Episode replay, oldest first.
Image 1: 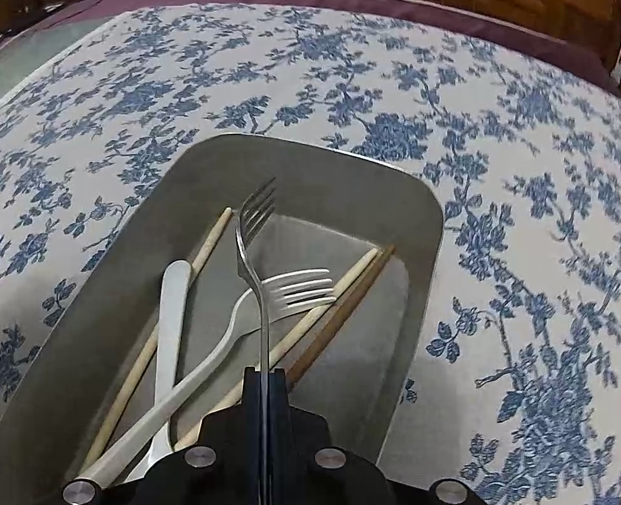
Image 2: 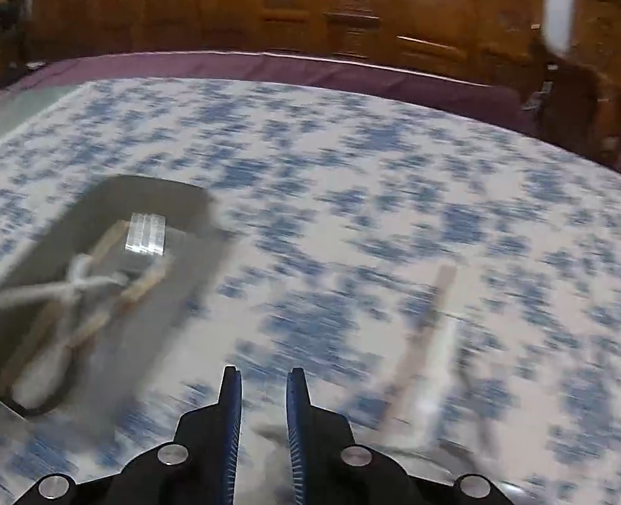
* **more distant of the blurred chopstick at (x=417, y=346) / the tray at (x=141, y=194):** The tray
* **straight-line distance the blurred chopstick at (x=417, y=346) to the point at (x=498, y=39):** 1112 mm
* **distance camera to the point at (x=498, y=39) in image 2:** 943 mm
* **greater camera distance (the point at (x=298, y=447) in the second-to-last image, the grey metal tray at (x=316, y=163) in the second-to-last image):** The grey metal tray at (x=316, y=163) in the second-to-last image
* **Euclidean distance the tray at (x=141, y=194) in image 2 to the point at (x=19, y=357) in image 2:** 171 mm
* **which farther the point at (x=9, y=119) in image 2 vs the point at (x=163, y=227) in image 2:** The point at (x=9, y=119) in image 2
